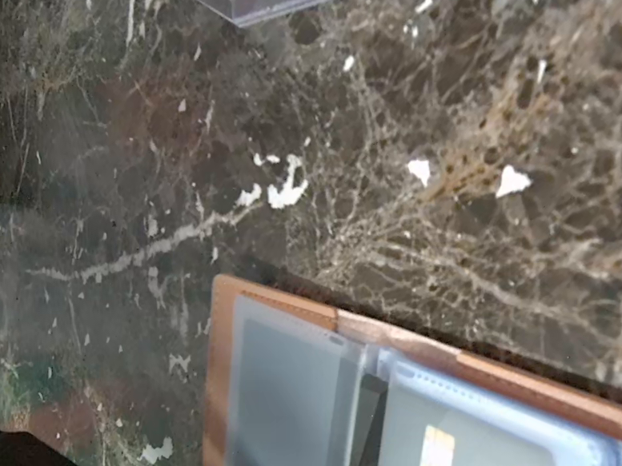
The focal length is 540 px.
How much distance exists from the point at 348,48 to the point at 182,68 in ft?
0.334

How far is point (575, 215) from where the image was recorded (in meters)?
0.099

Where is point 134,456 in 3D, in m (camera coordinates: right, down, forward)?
(-0.078, 0.098, 0.270)

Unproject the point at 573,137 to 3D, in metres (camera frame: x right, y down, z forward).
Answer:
(0.052, -0.019, 0.102)

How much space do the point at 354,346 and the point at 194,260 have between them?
0.107 metres

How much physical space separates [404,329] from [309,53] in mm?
86

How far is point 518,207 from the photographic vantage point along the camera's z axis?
111 mm

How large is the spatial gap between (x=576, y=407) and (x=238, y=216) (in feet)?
0.460

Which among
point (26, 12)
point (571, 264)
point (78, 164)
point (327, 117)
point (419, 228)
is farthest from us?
point (26, 12)

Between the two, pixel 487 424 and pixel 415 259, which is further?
pixel 415 259

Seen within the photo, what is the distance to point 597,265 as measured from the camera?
0.094 m

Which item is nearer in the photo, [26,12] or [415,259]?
[415,259]

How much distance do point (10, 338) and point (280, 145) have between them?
0.342 metres

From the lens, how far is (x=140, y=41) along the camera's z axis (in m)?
0.278

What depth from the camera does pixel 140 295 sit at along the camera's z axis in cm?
27.1

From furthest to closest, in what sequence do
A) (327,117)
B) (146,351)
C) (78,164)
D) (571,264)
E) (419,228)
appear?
(78,164)
(146,351)
(327,117)
(419,228)
(571,264)

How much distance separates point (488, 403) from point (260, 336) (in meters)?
0.086

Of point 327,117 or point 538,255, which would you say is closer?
point 538,255

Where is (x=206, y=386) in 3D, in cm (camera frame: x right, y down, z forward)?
(-3.4, 5.1, 20.1)

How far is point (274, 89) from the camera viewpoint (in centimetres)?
19.0

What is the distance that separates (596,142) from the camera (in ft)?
0.318

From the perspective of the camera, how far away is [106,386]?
30.2cm

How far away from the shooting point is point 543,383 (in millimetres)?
97
